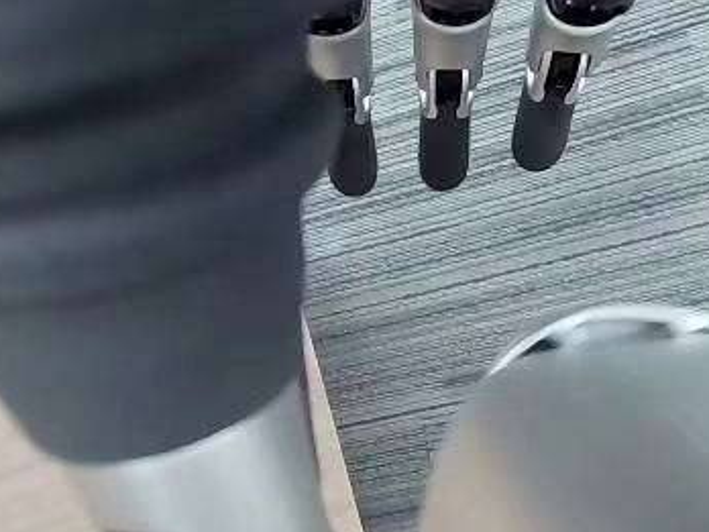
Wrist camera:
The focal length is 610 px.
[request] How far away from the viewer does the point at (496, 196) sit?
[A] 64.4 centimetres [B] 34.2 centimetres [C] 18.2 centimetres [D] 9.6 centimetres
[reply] [A]
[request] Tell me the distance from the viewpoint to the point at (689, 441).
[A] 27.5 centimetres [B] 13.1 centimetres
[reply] [B]
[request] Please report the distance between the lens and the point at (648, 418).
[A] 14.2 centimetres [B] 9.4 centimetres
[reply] [A]
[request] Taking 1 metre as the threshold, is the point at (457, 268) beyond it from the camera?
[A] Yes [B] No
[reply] [B]
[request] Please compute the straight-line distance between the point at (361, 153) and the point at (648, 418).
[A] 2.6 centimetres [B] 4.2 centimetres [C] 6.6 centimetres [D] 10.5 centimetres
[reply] [D]
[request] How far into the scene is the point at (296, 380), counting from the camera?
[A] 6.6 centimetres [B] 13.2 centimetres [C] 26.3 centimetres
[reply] [A]
